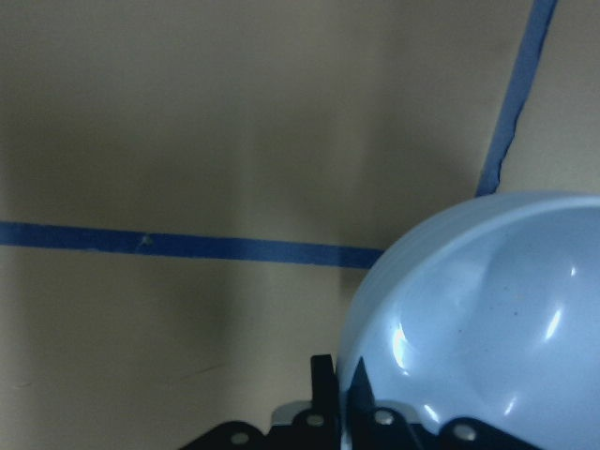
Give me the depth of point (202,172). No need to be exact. 17 cm
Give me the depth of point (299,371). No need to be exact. 21 cm
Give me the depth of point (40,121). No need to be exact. 15 cm
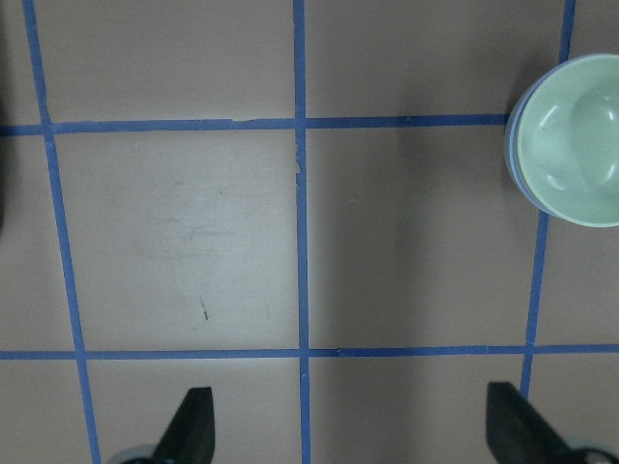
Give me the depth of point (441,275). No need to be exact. 46 cm
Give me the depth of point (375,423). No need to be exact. 50 cm
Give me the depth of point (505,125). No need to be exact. 42 cm
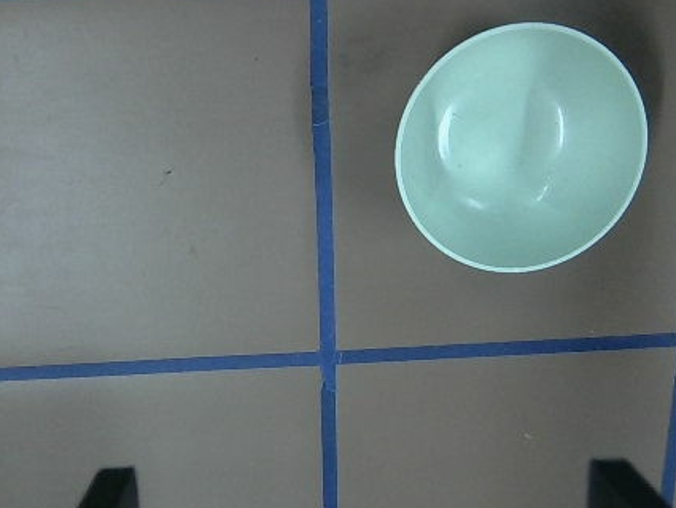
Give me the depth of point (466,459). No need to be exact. 52 cm
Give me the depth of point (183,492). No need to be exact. 52 cm
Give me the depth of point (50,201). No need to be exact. 44 cm
